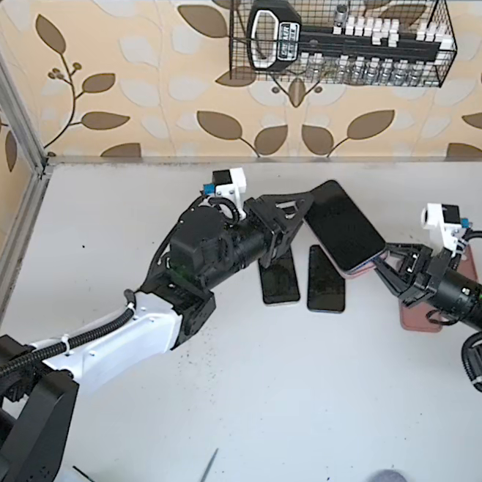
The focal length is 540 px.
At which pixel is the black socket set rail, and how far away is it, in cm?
(277, 34), 84.2 cm
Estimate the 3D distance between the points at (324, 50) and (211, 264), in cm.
41.5
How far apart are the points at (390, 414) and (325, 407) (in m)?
0.11
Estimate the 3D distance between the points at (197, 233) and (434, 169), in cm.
78.2
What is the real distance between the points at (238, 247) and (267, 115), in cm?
53.0
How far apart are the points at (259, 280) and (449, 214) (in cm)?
40.8
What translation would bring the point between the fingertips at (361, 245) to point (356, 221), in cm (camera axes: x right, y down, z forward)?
-0.6, -3.2, 0.8
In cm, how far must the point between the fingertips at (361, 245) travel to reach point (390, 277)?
5.9
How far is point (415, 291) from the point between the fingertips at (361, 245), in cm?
9.5
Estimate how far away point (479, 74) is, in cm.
108.8
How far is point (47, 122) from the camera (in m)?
1.19
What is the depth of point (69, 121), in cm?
119.3
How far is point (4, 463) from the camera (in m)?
0.45
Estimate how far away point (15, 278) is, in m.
1.06
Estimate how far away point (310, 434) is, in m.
0.85
